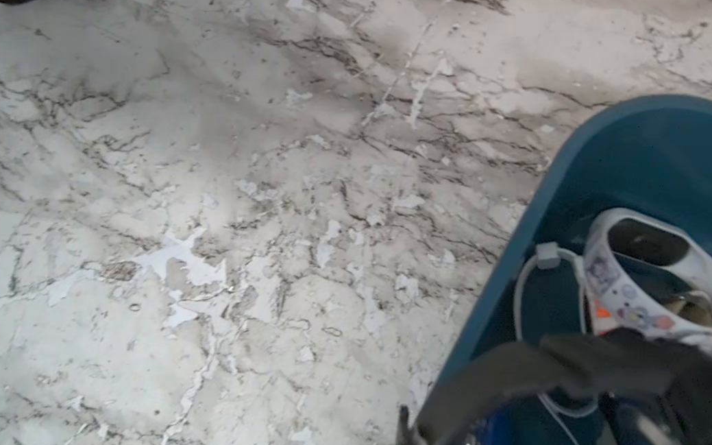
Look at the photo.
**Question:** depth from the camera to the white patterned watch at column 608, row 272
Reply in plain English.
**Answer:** The depth is 0.163 m.

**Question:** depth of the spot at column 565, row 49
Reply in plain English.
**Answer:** The depth is 0.250 m.

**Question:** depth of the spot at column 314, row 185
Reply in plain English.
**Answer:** The depth is 0.235 m.

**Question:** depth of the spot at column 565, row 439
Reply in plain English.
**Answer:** The depth is 0.182 m.

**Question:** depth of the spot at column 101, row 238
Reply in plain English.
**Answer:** The depth is 0.235 m.

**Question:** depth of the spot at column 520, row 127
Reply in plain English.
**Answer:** The depth is 0.236 m.

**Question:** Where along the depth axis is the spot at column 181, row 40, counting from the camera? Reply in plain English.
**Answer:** Maybe 0.272 m.

